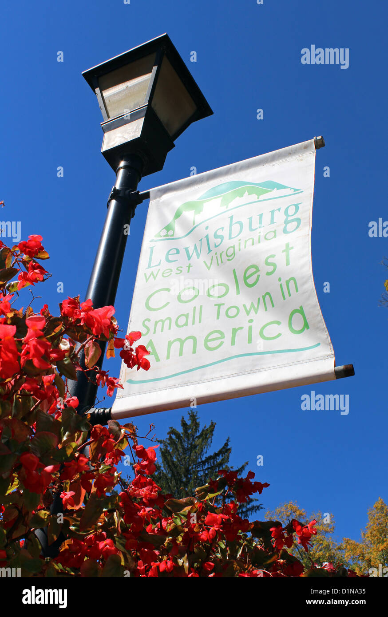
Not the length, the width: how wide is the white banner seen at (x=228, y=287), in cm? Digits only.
59.9

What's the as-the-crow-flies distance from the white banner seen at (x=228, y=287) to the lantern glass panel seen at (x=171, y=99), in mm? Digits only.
844

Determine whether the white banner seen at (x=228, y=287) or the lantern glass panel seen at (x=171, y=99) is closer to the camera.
white banner

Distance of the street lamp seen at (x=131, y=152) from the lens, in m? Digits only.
1.988

